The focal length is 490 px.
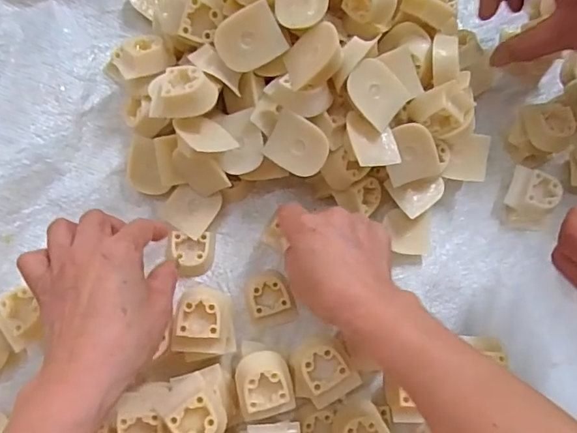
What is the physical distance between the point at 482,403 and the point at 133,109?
1.083ft

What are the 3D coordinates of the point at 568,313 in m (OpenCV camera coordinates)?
(0.250, 0.087, 0.439)

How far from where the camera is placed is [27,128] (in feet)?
1.31

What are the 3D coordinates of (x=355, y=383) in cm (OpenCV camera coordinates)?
(4.9, 12.2, 35.9)

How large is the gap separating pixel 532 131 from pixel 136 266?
351 mm

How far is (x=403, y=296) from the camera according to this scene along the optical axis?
1.031 feet

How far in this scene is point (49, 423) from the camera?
0.23 meters

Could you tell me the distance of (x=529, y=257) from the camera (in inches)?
17.52

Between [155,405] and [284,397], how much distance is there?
0.301 feet

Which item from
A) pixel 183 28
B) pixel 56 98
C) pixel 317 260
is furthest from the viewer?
pixel 56 98

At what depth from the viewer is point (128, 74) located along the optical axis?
381mm

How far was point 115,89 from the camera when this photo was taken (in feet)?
1.42

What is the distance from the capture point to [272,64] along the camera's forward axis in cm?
37.3

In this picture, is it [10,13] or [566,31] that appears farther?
[10,13]

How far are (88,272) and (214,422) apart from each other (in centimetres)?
13.8

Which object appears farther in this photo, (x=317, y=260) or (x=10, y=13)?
(x=10, y=13)

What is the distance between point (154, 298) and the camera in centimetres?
29.6

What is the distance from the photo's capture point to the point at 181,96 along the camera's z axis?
33.9cm

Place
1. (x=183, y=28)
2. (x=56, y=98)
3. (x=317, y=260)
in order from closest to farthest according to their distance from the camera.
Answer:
(x=317, y=260), (x=183, y=28), (x=56, y=98)

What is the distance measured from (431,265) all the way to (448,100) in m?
0.15

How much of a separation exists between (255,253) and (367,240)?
113mm

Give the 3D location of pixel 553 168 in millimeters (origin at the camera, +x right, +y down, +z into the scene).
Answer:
(249, -45, 462)

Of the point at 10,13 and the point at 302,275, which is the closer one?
the point at 302,275
